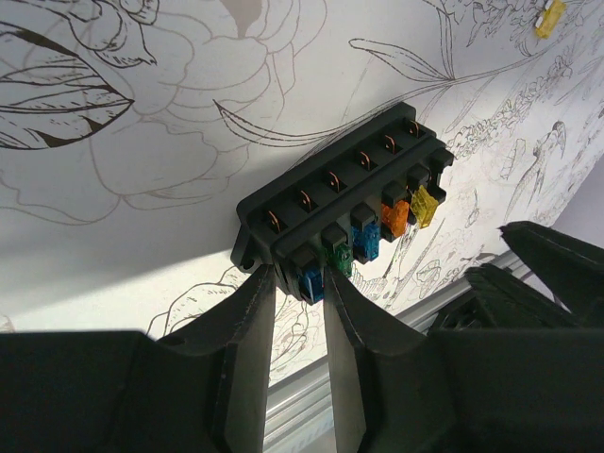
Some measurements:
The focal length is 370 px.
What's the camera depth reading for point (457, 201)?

285 millimeters.

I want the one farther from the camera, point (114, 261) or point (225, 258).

Point (225, 258).

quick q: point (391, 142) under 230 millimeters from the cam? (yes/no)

Yes.

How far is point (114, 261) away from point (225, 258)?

44 millimeters.

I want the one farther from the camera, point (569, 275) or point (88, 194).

Point (569, 275).

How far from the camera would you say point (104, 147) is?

99 millimeters.

